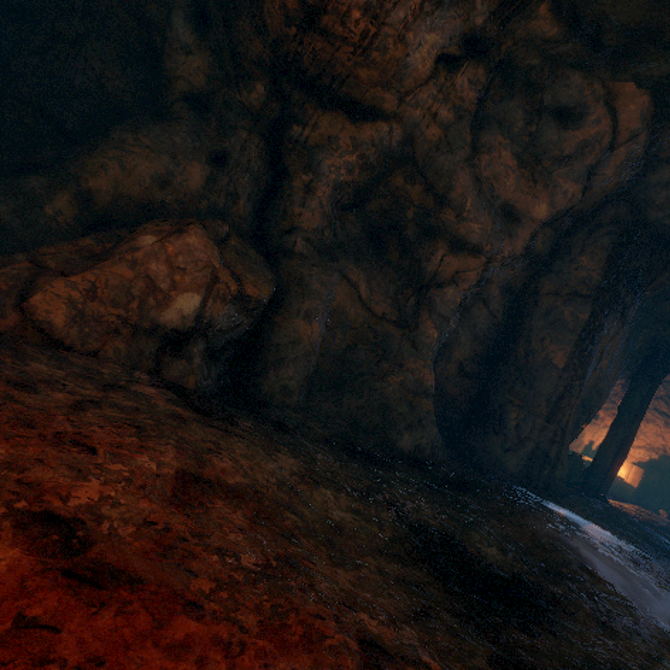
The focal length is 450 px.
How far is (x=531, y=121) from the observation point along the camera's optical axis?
18.2 feet

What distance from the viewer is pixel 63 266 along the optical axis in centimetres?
344

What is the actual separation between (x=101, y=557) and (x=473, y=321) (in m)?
6.54

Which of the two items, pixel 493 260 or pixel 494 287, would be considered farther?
pixel 494 287

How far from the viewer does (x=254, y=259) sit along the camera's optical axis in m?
4.67

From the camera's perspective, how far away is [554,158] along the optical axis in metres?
5.61

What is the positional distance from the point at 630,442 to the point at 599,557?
286 inches

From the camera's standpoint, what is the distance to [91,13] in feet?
18.4

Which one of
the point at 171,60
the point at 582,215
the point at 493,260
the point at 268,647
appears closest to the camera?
the point at 268,647

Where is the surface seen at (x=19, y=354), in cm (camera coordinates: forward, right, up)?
(282, -187, -12)

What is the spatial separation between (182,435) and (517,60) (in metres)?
5.44

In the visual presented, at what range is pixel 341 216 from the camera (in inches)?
234

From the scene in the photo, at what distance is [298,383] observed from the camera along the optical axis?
4.67 metres

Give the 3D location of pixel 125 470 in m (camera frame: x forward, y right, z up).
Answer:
(1.93, -0.86, -0.56)

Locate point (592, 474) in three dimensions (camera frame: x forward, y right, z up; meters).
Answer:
(9.84, 5.80, -3.14)

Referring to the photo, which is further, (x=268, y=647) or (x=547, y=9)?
(x=547, y=9)

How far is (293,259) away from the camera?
506 cm

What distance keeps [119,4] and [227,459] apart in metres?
5.63

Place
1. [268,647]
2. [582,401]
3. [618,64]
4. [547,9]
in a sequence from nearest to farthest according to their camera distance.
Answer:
[268,647] → [547,9] → [618,64] → [582,401]

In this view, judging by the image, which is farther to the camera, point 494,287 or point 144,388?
point 494,287

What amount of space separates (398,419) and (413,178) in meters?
2.90

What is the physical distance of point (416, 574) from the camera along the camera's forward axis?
7.93ft

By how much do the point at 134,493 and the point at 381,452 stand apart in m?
3.24
